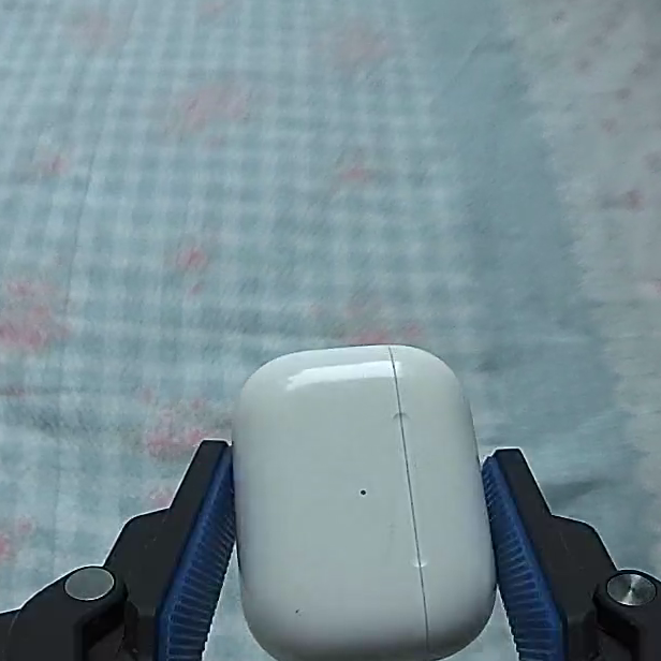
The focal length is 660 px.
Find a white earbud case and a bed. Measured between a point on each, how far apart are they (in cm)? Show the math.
White earbud case: pixel (360, 511), depth ≈ 10.2 cm
Bed: pixel (42, 176), depth ≈ 31.6 cm
Gap in the image plane ≈ 19.6 cm
Depth gap = 31.6 - 10.2 = 21.4 cm
Total distance = √(gap in the image plane² + depth gap²) = √(19.6² + 21.4²) = 29.0 cm
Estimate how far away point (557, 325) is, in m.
0.321
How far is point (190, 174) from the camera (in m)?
0.332
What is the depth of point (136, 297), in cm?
29.1
